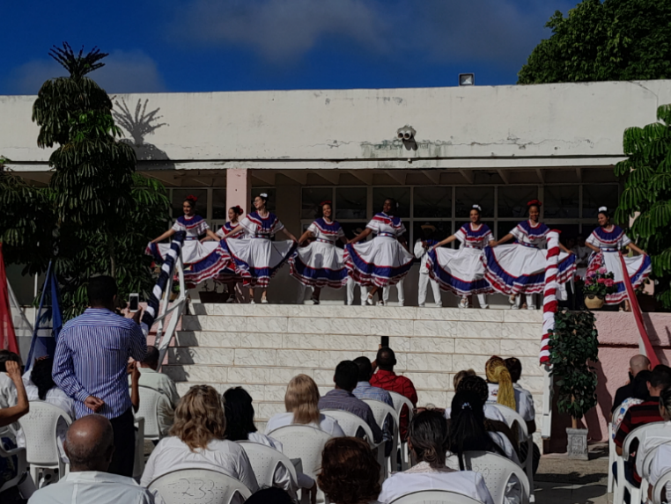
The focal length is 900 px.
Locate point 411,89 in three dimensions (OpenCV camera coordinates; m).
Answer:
(1.27, -2.72, 15.05)

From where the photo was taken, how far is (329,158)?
49.8 feet

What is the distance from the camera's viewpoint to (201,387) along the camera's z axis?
4.07 metres

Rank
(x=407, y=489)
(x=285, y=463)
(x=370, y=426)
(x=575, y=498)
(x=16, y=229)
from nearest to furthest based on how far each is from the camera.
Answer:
(x=407, y=489), (x=285, y=463), (x=370, y=426), (x=575, y=498), (x=16, y=229)

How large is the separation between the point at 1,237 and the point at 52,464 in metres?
7.62

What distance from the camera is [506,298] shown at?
55.1 feet

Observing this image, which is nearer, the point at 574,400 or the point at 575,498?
the point at 575,498

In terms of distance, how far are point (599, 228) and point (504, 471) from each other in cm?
888

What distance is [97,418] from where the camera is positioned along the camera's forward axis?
9.74ft

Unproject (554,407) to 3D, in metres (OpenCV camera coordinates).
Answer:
(2.37, 1.69, 9.77)

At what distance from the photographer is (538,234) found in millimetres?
12219

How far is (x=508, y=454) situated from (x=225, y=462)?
1695 mm

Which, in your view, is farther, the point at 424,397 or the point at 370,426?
the point at 424,397

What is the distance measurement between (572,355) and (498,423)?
4.25m

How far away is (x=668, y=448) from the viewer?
14.7ft

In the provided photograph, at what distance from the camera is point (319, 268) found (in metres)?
13.4

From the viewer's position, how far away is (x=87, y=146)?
13344 millimetres

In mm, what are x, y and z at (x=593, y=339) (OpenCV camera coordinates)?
(2677, 915, 9383)

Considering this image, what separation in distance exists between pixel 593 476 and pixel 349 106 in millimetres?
8628

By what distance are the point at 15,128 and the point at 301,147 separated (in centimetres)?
521

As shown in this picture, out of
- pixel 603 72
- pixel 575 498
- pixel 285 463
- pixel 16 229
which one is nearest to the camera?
pixel 285 463

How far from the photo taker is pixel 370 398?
6301mm
